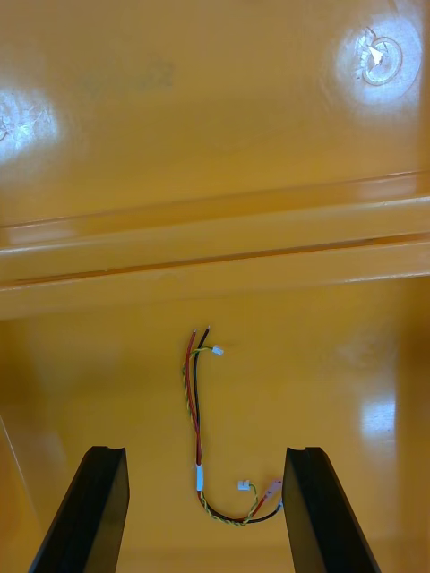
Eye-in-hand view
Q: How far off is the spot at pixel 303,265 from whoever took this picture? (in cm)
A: About 14.2 cm from the camera.
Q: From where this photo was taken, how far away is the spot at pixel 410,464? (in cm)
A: Somewhere near 24.8 cm.
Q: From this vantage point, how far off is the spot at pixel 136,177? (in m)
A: Its depth is about 0.198 m.
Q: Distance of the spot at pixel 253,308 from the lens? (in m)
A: I'd say 0.219 m.
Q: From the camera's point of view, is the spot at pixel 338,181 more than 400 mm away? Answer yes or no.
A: no
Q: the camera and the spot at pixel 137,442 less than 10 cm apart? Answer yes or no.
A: no
